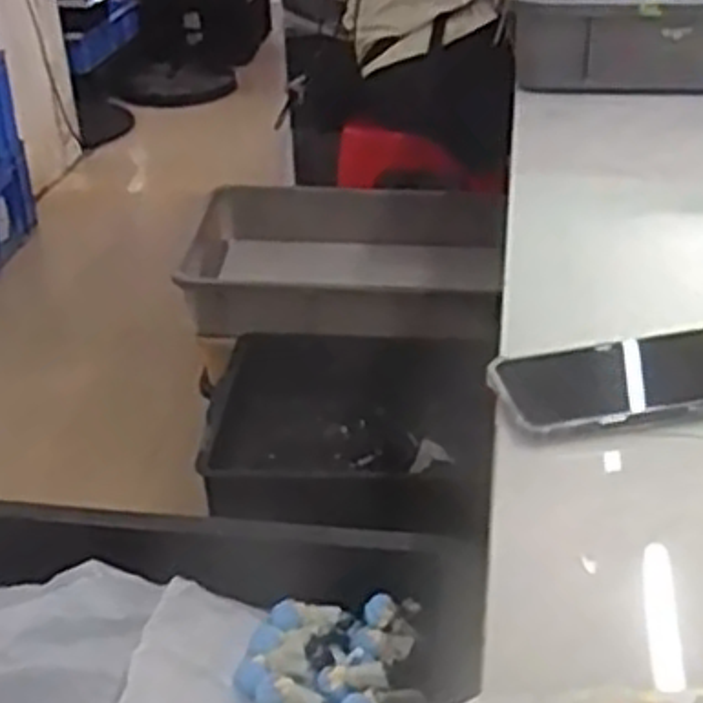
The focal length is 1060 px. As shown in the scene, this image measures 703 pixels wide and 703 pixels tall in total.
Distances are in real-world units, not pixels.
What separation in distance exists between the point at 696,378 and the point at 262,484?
698mm

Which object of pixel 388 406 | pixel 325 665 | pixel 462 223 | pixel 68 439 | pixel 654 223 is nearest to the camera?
pixel 325 665

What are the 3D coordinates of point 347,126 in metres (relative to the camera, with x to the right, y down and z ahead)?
(-0.006, -0.401, 1.901)

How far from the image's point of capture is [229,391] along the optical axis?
4.791 feet

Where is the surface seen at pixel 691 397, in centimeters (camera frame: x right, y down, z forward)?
(20.1, 2.7, 62.5)

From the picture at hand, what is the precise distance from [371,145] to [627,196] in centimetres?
101.6

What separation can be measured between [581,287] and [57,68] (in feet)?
7.517

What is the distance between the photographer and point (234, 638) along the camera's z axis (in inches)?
31.13

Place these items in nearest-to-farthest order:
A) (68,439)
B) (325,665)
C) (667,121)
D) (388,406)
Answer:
(325,665)
(667,121)
(388,406)
(68,439)

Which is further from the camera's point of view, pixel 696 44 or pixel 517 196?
pixel 696 44

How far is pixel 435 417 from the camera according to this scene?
141.1 cm

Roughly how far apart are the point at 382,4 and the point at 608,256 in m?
1.089

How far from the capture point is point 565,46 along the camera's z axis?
3.571 feet

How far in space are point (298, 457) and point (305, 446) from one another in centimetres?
1.8

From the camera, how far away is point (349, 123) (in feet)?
6.219

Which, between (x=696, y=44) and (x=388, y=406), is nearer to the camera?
(x=696, y=44)

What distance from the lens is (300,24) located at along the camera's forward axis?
211.5 centimetres

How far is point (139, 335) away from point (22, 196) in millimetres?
709

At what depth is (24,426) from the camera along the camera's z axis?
205.6 centimetres

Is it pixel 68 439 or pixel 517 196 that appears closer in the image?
pixel 517 196

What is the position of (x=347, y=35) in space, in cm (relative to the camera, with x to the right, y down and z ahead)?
(-0.6, -55.7, 187.5)

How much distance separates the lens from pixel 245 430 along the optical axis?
1430 mm

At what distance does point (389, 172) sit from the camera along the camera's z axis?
1.876 metres
